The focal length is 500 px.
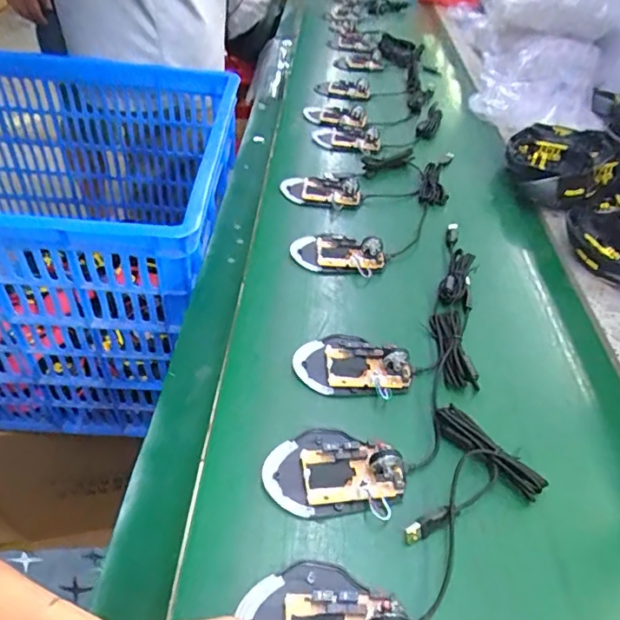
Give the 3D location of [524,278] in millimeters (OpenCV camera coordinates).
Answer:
(269, -40, 631)

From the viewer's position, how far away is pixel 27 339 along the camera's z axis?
644mm

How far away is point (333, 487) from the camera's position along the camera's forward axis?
0.392 meters

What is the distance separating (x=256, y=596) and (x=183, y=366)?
20.5 centimetres

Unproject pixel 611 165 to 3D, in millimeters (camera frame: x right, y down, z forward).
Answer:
(460, -220, 768)

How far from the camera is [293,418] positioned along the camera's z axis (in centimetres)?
45.0

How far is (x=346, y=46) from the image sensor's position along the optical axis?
116.8 cm

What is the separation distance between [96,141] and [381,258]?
615 mm

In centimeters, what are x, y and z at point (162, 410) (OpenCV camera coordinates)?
(-12.7, 8.7, 43.6)

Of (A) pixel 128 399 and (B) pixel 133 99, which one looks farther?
(B) pixel 133 99

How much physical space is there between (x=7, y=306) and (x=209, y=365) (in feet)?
1.004

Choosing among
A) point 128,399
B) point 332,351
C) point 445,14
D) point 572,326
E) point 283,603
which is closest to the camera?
point 283,603

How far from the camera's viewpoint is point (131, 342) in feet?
2.131

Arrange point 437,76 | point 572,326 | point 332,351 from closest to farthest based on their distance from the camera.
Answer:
point 332,351, point 572,326, point 437,76

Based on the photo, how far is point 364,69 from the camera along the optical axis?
3.374 feet

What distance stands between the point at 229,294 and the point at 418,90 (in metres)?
0.684

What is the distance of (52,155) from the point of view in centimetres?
91.8

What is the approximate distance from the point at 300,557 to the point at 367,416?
140 millimetres

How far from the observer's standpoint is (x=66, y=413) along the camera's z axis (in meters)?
0.759

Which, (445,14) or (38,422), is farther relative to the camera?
(445,14)

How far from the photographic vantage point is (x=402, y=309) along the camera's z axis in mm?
560

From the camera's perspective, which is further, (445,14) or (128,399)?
(445,14)

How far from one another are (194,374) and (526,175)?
0.575m
